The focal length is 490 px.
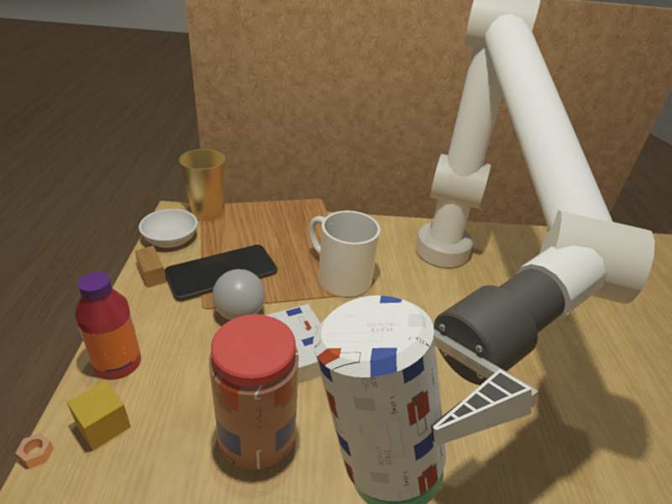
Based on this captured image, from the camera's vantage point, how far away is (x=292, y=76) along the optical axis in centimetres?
106.6

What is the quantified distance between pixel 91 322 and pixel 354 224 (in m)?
0.37

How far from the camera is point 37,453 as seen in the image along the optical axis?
0.47m

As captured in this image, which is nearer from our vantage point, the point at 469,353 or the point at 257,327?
the point at 469,353

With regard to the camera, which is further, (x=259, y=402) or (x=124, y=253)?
(x=124, y=253)

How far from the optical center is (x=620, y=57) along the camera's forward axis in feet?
3.41

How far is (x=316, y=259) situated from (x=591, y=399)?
0.41m

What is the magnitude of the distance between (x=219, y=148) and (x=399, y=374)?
100.8 centimetres

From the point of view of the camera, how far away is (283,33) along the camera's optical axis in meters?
1.01

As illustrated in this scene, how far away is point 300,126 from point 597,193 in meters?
0.81

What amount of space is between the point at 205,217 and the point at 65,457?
424 mm

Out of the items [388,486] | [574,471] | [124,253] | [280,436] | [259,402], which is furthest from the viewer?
[124,253]

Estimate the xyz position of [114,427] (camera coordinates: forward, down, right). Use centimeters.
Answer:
(49.6, 17.9, -22.5)

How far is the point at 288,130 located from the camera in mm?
1141

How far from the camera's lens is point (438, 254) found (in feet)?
2.48

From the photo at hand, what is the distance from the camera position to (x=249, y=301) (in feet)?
1.99

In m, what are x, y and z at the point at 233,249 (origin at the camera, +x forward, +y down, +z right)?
(0.749, -0.003, -0.156)

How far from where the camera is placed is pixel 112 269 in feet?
6.35

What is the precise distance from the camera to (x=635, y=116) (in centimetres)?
111.8

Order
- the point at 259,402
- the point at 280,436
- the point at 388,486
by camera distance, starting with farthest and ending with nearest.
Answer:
the point at 280,436 → the point at 259,402 → the point at 388,486

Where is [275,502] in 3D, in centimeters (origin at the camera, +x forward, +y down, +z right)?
(46.3, 23.8, -5.7)

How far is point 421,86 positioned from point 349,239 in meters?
0.52

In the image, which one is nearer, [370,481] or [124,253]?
[370,481]
